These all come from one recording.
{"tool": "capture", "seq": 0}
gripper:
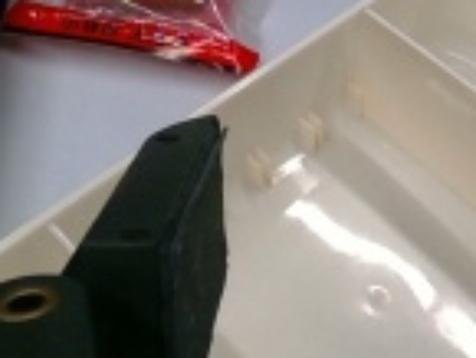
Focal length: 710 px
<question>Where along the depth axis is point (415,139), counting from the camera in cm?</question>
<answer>25.5 centimetres.</answer>
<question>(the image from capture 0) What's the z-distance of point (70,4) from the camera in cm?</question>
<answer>30.5 centimetres.</answer>
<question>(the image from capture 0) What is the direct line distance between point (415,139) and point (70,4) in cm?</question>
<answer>15.6 centimetres.</answer>
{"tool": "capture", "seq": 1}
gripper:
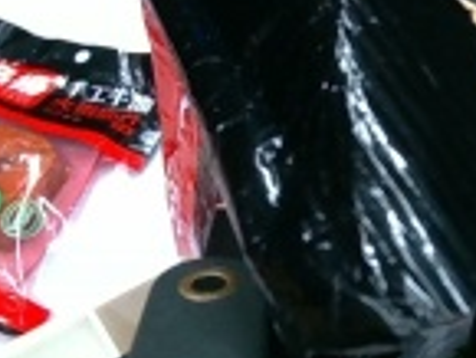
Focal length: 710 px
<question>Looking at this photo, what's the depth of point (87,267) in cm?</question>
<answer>30.4 centimetres.</answer>
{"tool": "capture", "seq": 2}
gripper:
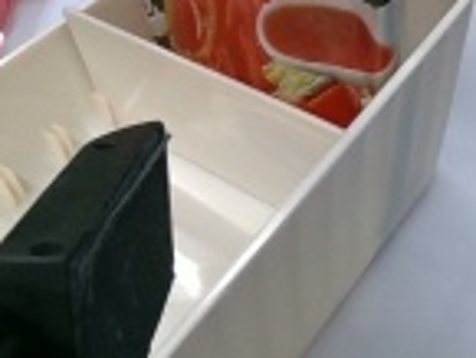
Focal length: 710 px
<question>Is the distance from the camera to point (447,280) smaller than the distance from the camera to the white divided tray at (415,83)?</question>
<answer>No.</answer>
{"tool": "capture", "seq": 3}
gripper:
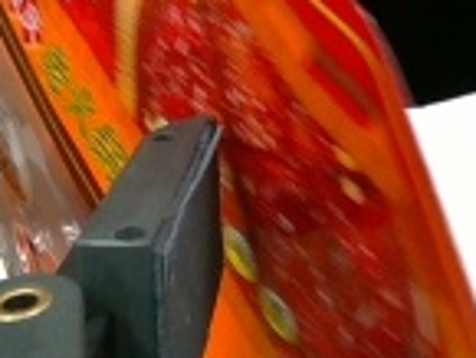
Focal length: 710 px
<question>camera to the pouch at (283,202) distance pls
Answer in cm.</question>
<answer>12.3 centimetres.</answer>
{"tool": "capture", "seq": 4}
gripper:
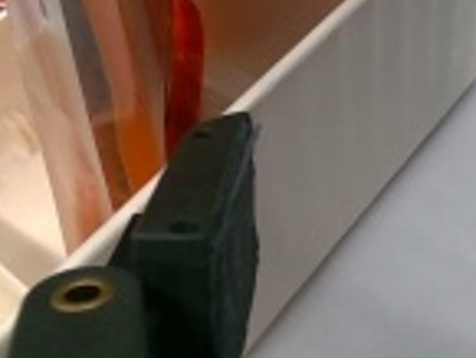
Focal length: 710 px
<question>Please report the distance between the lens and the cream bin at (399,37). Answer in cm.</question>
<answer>18.1 centimetres.</answer>
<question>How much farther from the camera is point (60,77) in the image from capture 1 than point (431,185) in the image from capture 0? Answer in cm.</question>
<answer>11.1 centimetres.</answer>
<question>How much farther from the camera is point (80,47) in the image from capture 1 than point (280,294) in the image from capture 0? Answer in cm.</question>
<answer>13.3 centimetres.</answer>
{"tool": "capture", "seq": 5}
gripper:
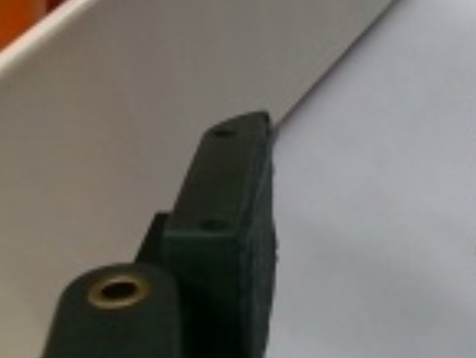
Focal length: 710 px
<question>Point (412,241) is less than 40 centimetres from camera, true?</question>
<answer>Yes.</answer>
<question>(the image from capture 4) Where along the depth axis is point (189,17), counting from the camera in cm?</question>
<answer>27.6 centimetres.</answer>
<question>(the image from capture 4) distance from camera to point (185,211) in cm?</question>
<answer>7.9 centimetres.</answer>
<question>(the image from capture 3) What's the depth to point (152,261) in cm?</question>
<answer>7.3 centimetres.</answer>
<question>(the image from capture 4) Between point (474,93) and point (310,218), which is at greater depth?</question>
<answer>Point (474,93).</answer>
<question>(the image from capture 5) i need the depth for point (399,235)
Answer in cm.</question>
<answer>18.8 centimetres.</answer>
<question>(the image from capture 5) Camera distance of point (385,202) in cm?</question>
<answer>19.5 centimetres.</answer>
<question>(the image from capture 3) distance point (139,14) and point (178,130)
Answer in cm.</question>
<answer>3.1 centimetres.</answer>
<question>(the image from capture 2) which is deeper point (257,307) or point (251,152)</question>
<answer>Point (251,152).</answer>
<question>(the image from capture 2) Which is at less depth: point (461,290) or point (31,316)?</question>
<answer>Point (31,316).</answer>
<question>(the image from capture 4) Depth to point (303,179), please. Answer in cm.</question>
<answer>17.5 centimetres.</answer>
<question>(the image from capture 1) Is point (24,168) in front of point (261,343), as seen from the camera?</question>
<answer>No.</answer>
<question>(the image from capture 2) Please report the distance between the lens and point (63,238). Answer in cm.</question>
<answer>7.3 centimetres.</answer>
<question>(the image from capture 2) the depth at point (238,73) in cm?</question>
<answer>23.3 centimetres.</answer>
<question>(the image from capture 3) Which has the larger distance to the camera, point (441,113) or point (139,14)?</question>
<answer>Point (441,113).</answer>
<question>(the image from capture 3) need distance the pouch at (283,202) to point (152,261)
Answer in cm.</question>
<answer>5.3 centimetres.</answer>
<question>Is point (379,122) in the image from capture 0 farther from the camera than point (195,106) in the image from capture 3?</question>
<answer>Yes.</answer>
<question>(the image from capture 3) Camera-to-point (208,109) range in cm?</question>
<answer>12.8 centimetres.</answer>
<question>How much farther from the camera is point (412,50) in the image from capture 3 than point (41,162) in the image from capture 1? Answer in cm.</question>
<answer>108.1 centimetres.</answer>
